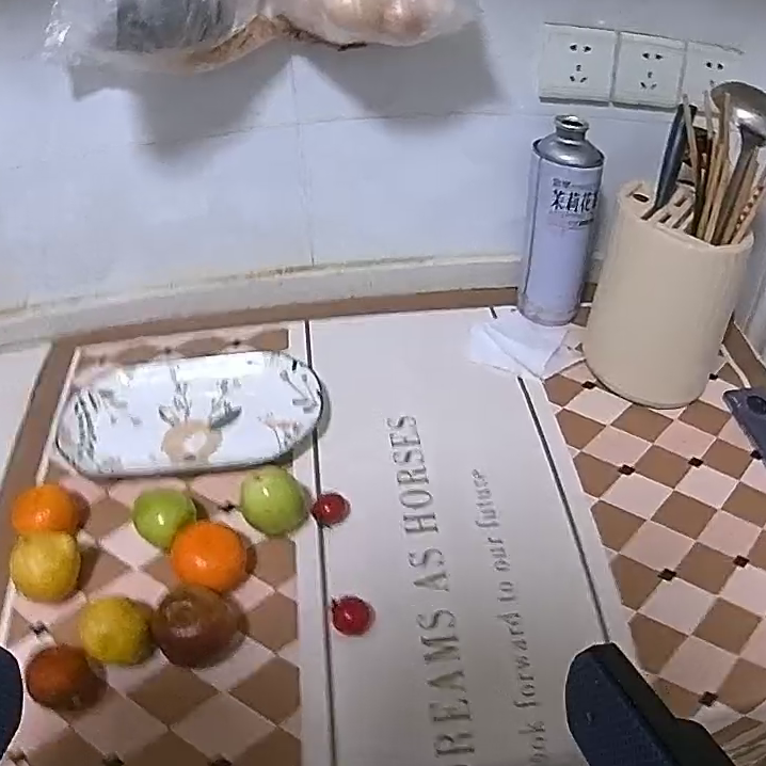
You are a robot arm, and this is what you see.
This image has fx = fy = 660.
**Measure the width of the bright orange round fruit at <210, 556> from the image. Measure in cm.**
approx. 6.7 cm

